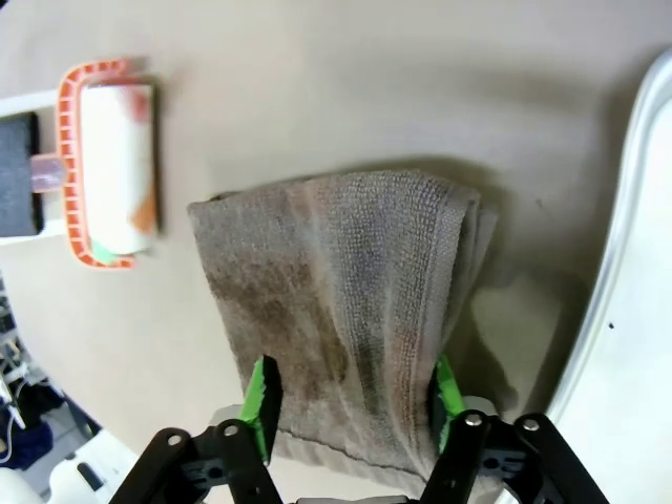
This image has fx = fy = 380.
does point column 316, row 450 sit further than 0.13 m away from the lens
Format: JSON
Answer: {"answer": true}
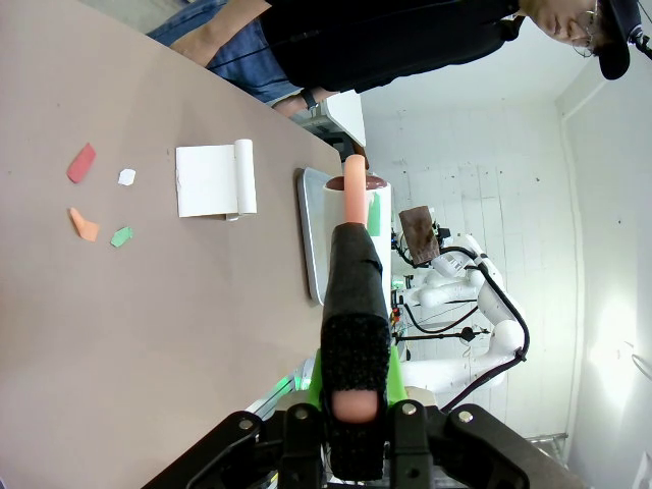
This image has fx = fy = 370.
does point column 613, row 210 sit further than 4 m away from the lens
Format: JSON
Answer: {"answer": false}
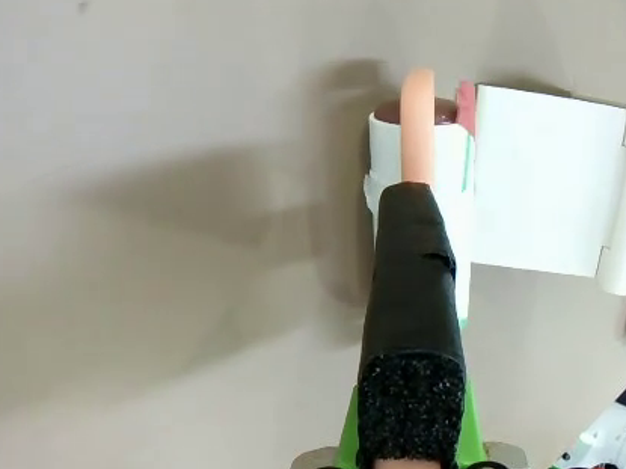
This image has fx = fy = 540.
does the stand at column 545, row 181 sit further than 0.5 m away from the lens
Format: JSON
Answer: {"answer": false}
